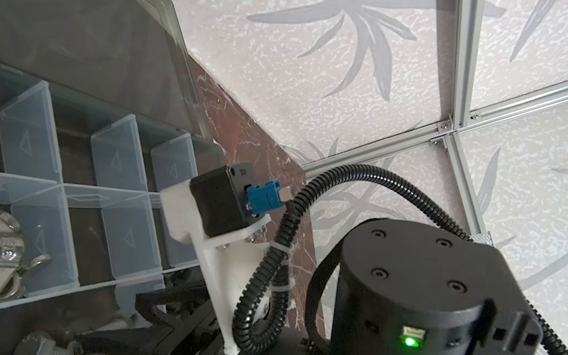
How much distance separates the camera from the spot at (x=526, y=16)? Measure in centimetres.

58.6

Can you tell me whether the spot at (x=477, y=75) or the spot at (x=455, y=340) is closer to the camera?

spot at (x=455, y=340)

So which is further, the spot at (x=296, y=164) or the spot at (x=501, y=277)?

spot at (x=296, y=164)

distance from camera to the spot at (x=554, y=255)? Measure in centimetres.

67.5

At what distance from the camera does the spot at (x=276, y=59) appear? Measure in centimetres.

60.2

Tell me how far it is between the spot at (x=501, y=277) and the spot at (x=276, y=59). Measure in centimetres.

53.4

